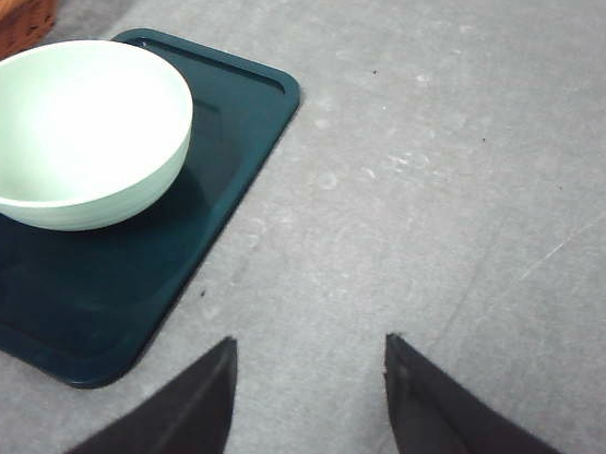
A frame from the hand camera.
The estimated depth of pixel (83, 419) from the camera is 9.8 inches.
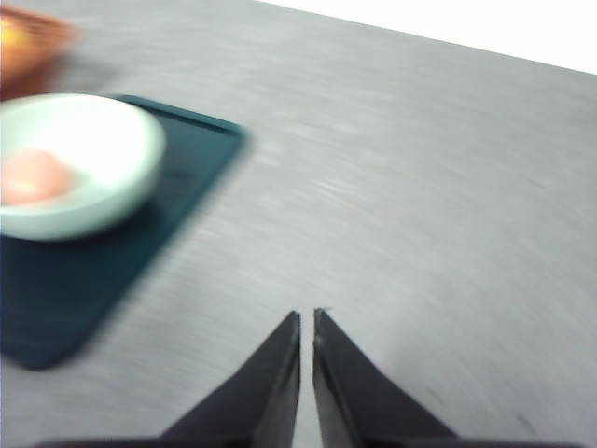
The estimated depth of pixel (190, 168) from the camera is 14.8 inches.
